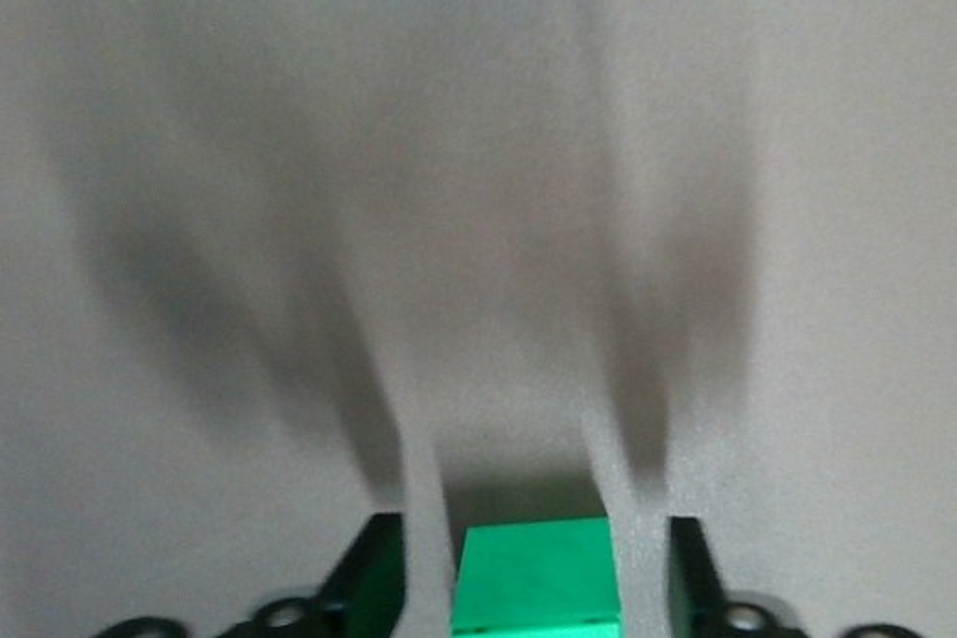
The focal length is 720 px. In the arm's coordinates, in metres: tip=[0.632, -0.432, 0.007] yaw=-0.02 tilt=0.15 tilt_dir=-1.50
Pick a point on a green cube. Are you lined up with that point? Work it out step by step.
Green cube: at (535, 637)
Where the gripper would land: (535, 580)
Offset right in the picture ≈ 0.002 m
Offset up in the picture ≈ 0.008 m (as if seen from straight overhead; perspective puts the point's pixel below the landing spot)
Picture right, in the arm's axes = (cos(yaw), sin(yaw)) = (cos(-0.02), sin(-0.02)) = (1.000, -0.020)
Picture up, in the arm's axes = (-sin(yaw), cos(yaw)) = (0.020, 1.000)
Move = offset right * picture right + offset up * picture up = 0.002 * (1.000, -0.020) + 0.008 * (0.020, 1.000) = (0.002, 0.008) m
New position = tip + move = (0.632, -0.432) + (0.002, 0.008) = (0.634, -0.424) m
Length of the move = sqrt(0.002^2 + 0.008^2) = 0.008 m
Lined up (within 0.02 m)? 0.008 < 0.02, so yes
